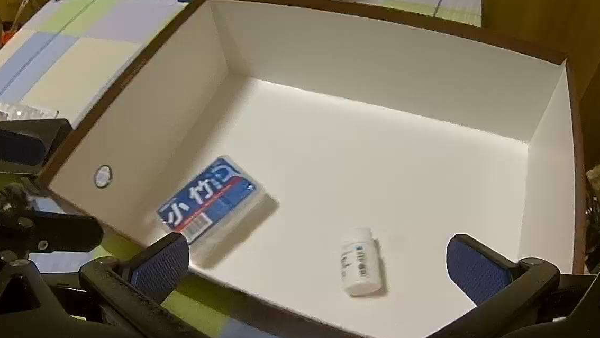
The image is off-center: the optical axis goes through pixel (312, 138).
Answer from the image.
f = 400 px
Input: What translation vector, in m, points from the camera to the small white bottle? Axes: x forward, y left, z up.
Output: 0.281, -0.035, -0.088
